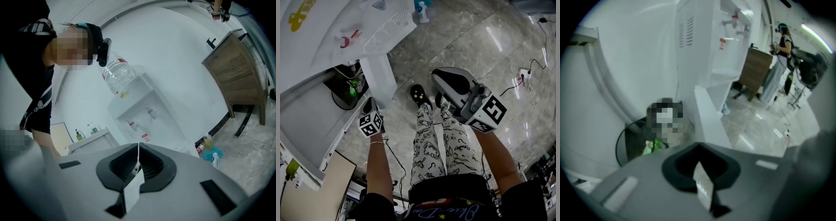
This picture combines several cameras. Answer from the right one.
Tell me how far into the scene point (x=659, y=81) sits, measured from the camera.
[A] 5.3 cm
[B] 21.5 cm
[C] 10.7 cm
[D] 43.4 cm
[D]

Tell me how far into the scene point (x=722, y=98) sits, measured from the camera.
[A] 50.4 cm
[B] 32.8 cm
[A]

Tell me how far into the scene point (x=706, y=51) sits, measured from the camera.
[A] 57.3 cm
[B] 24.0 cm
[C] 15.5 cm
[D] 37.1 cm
[C]

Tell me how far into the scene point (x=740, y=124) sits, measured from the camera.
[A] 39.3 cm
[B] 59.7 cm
[B]

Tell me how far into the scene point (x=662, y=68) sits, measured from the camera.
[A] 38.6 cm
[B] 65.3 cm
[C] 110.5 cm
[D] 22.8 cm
[A]

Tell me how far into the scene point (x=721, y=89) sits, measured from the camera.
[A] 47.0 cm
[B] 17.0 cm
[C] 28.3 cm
[A]

